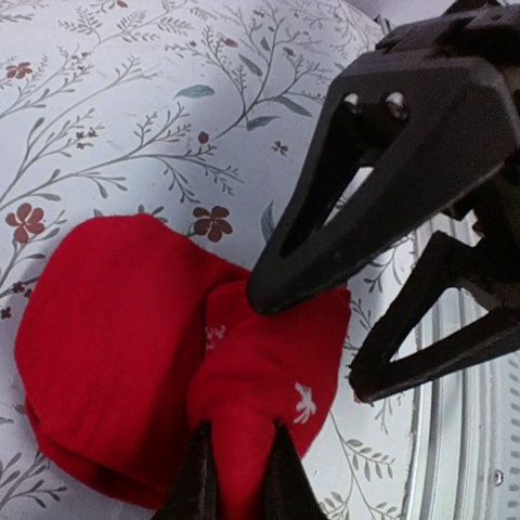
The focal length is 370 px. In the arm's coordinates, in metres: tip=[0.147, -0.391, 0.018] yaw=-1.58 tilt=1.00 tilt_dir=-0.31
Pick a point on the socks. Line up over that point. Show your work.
Socks: pixel (113, 347)
Spot straight below the gripper: (240, 441)
Offset right in the picture ~ -0.035 m
Offset up in the picture ~ 0.025 m
Picture right, in the arm's axes = (cos(yaw), sin(yaw)) = (cos(-1.58), sin(-1.58)) = (-0.009, -1.000)
Picture up, in the arm's axes = (-sin(yaw), cos(yaw)) = (1.000, -0.009)
Move = offset right * picture right + offset up * picture up = -0.035 * (-0.009, -1.000) + 0.025 * (1.000, -0.009) = (0.025, 0.035) m
Target = tip + move = (0.147, -0.391) + (0.025, 0.035) = (0.172, -0.356) m
Distance to move = sqrt(0.025**2 + 0.035**2) = 0.043 m
Lined up already (within 0.02 m)? 0.043 >= 0.02, so no
